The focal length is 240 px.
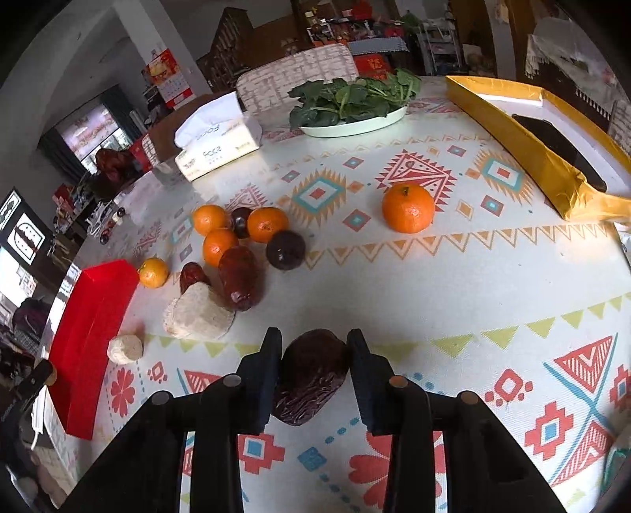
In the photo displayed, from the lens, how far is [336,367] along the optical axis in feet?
0.320

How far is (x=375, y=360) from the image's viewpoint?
8.8 cm

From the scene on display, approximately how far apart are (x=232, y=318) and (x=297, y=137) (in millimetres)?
280

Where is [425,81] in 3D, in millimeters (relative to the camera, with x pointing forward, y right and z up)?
(357, 246, 413)

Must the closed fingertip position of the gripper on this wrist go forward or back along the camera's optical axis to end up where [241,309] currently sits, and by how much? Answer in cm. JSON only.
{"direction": "forward", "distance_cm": 2.7}

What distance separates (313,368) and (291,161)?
0.830 ft

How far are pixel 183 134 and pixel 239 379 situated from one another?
0.416 m

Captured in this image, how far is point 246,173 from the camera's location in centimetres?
30.1

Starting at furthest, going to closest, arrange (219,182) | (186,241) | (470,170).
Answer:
(219,182)
(186,241)
(470,170)

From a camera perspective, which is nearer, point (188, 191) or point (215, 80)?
point (188, 191)

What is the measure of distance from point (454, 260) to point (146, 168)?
311.4 cm

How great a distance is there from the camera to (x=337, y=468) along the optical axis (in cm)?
9.1

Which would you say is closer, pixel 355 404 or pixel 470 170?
pixel 355 404

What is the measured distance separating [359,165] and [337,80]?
7.04 inches

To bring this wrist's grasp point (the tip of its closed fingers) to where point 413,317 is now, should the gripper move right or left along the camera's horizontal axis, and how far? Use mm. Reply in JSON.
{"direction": "right", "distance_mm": 55}

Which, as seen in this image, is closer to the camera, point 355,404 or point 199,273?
point 355,404

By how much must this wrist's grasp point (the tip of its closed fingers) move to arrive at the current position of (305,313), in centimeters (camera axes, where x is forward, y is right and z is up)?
(2.1, -0.5, 1.1)

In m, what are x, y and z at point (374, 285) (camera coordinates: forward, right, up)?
(0.145, 0.038, -0.008)

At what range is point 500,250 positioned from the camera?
0.125 meters

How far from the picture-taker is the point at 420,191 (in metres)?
0.136

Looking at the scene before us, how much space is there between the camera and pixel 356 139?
0.260 m

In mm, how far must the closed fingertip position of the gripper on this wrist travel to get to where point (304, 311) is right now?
26

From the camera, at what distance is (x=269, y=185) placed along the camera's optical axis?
0.844 ft

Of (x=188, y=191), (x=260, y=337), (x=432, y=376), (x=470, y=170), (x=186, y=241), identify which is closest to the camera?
(x=432, y=376)

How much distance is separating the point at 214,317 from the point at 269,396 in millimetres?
85

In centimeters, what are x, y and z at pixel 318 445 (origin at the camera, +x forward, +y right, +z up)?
(10.2, 0.3, -8.9)

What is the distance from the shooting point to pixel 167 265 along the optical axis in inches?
8.80
